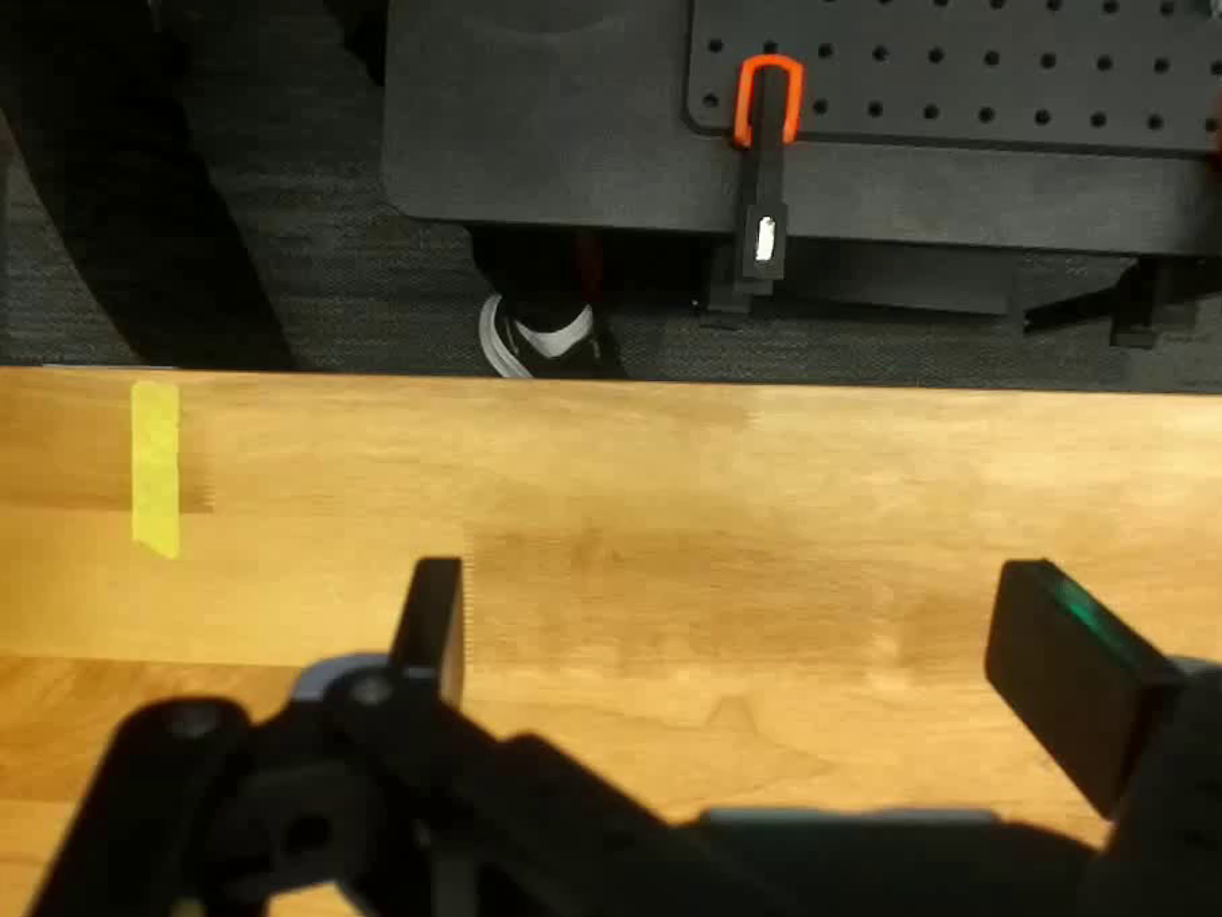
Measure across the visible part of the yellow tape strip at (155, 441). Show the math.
True span ≈ 8.9 cm
Edge pixels: (155, 381), (155, 554)
Apparent span = 554 − 381 = 173 px
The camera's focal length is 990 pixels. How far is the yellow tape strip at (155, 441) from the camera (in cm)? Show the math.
Distance = focal length × true span / apparent span = 990 × 8.9 / 173 = 50.9 cm
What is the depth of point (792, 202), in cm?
48.7
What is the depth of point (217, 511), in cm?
50.9
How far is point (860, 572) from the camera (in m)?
0.49
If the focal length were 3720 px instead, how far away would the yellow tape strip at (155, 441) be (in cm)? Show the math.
Distance = focal length × true span / apparent span = 3720 × 8.9 / 173 = 191.4 cm
